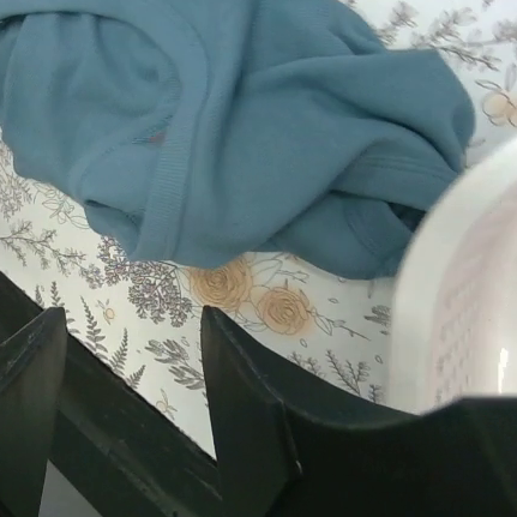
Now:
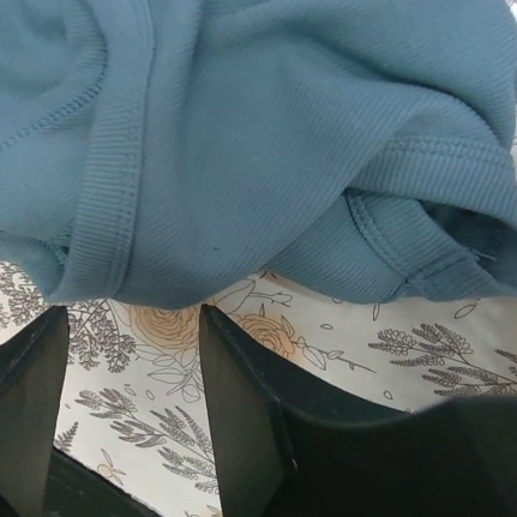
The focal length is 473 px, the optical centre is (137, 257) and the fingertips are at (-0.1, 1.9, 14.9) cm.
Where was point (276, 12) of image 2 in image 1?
[291, 70]
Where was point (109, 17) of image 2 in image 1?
[184, 70]
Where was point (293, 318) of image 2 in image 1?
[308, 292]
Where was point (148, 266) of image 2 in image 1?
[192, 233]
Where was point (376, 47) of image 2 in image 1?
[358, 95]
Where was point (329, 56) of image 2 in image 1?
[326, 100]
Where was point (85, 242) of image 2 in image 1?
[153, 215]
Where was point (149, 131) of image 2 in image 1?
[198, 144]
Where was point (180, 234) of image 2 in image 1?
[213, 213]
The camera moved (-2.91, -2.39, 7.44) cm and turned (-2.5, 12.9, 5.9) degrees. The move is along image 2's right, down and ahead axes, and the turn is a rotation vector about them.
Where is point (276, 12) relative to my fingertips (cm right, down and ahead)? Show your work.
Same point in image 1: (291, 70)
Lens distortion: small
Corrected for the turn = (291, 70) rotated by (2.5, -12.9, -5.9) degrees = (161, 45)
Parallax in x = 161 − 276 = -115 px
Pixels from centre = 161 − 137 = 24 px
Depth = (focal length × move right − pixels from centre × move ahead) / parallax = (473 × (-2.91) − 24 × 7.44) / (-115) = (-1376.43 − 178.56) / (-115) = -1554.99 / (-115) = 13.5 cm
Right of the camera = (x − centre x) × depth / focal length = (276 − 137) × 13.5 / 473 = 4.0 cm
Down from the camera = (y − centre y) × depth / focal length = (12 − 257) × 13.5 / 473 = -7.0 cm
From the fingertips = (right, down, depth) − fingertips = (4.0, -7.0, 13.5) − (-0.1, 1.9, 14.9) = (4.1, -8.9, -1.4) cm
Between the fingers? no
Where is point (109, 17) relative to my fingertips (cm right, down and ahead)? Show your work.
Same point in image 1: (184, 70)
Lens distortion: small
Corrected for the turn = (184, 70) rotated by (2.5, -12.9, -5.9) degrees = (56, 46)
Parallax in x = 56 − 109 = -53 px
Pixels from centre = 56 − 137 = -81 px
Depth = (focal length × move right − pixels from centre × move ahead) / parallax = (473 × (-2.91) − (-81) × 7.44) / (-53) = (-1376.43 − (-602.64)) / (-53) = -773.79 / (-53) = 14.6 cm
Right of the camera = (x − centre x) × depth / focal length = (109 − 137) × 14.6 / 473 = -0.9 cm
Down from the camera = (y − centre y) × depth / focal length = (17 − 257) × 14.6 / 473 = -7.4 cm
From the fingertips = (right, down, depth) − fingertips = (-0.9, -7.4, 14.6) − (-0.1, 1.9, 14.9) = (-0.8, -9.3, -0.3) cm
Between the fingers? no
